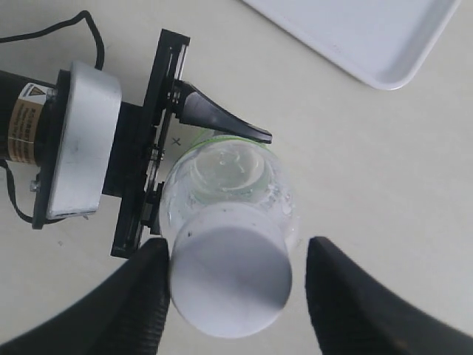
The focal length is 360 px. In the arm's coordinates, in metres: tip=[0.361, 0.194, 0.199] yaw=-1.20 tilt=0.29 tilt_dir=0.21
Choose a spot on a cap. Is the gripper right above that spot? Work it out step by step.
Cap: pixel (230, 281)
Spot straight below the gripper: (240, 265)
Offset right in the image ≈ -0.005 m
Offset up in the image ≈ 0.002 m
Image right, in the arm's axes = (cos(yaw), sin(yaw)) = (cos(-1.20), sin(-1.20)) = (0.362, -0.932)
Image up, in the arm's axes = (-sin(yaw), cos(yaw)) = (0.932, 0.362)
Move = offset right · image right + offset up · image up = -0.005 · (0.362, -0.932) + 0.002 · (0.932, 0.362) = (0.000, 0.005) m
Goal = tip + move = (0.361, 0.194) + (0.000, 0.005) = (0.361, 0.199) m
Distance to move = √(0.000² + 0.005²) = 0.005 m
Lined up (within 0.02 m)? 0.005 < 0.02, so yes
